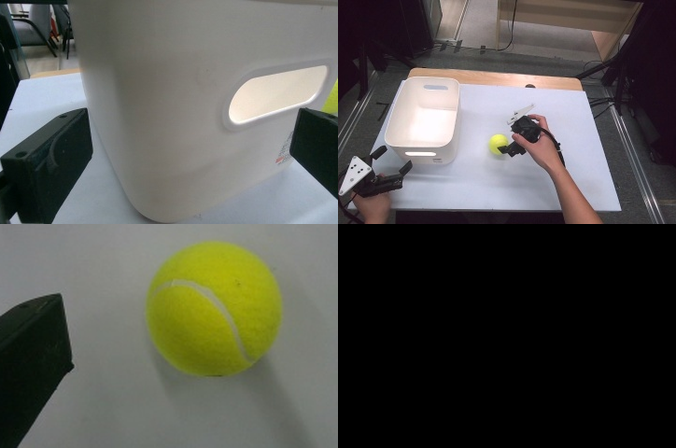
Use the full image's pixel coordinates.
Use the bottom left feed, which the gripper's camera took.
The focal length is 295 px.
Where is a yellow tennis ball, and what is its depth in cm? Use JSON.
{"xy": [214, 309], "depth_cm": 11.8}
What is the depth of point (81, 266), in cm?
20.2
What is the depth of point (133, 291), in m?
0.19
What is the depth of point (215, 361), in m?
0.12
